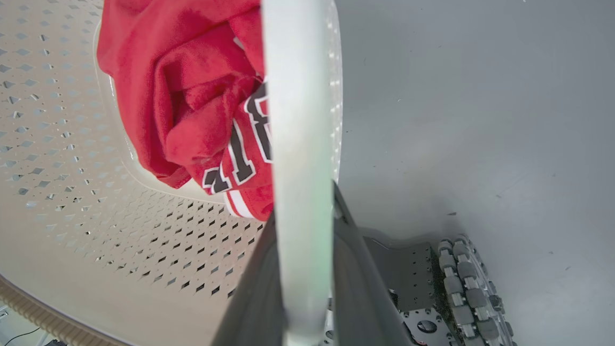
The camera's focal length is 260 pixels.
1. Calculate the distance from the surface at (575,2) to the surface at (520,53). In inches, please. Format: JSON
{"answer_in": 3.1}
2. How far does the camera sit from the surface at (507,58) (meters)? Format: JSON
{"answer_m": 0.341}
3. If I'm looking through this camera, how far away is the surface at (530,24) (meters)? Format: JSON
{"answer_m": 0.323}
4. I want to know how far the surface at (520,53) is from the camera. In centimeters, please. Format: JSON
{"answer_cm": 33.5}
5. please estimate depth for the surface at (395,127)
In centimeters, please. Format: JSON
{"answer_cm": 42.5}
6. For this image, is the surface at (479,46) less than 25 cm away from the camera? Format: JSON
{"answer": false}
